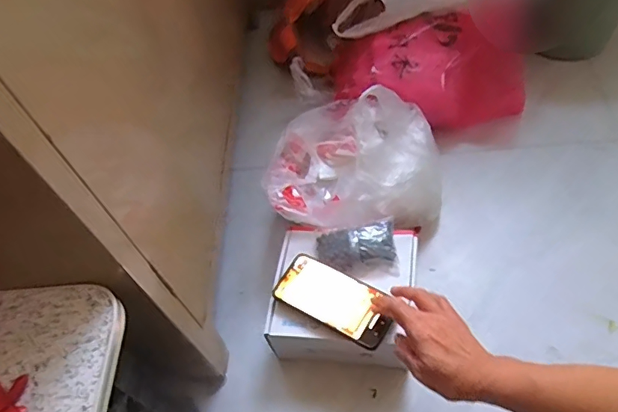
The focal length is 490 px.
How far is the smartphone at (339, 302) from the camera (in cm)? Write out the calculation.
Opposite edges: (285, 271), (388, 329)
Physical size across the line of sight: about 16.1 cm
Size in the image = sqrt((388 - 285)^2 + (329 - 271)^2) = 118 px
Depth = focal length * physical size / size in the image = 490 * 16.1 / 118 = 66.9 cm
